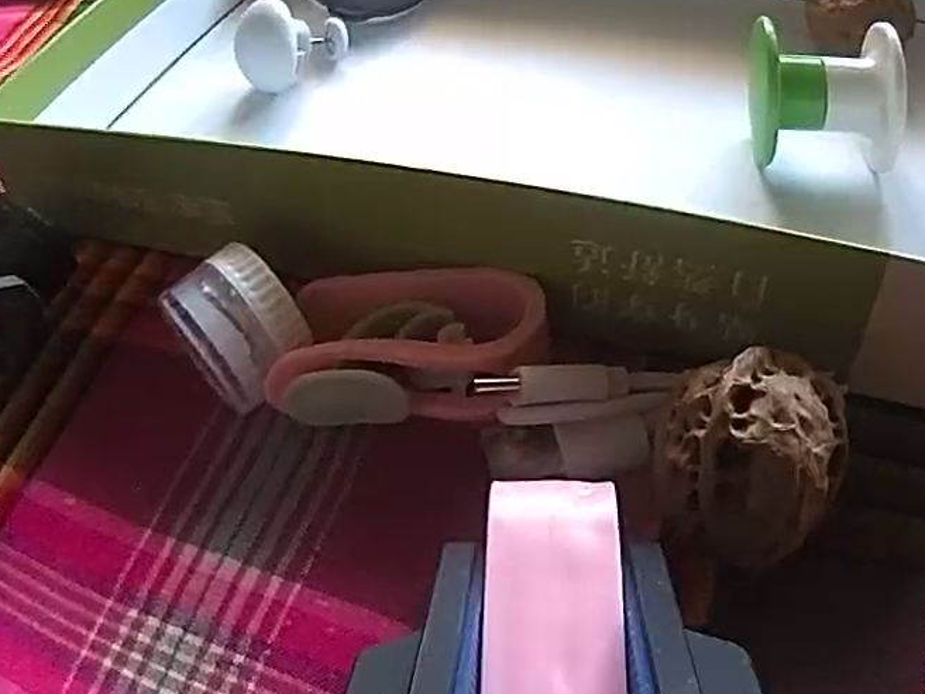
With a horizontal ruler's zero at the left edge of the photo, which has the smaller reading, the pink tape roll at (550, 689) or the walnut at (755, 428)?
the pink tape roll
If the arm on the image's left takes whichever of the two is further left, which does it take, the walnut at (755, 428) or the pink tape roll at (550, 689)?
the pink tape roll
